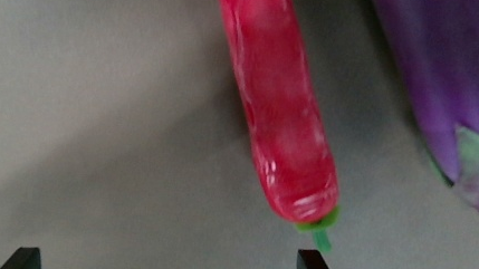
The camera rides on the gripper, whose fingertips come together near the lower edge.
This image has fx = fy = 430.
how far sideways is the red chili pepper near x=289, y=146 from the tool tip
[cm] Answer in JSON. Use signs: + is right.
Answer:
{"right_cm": 4.4}
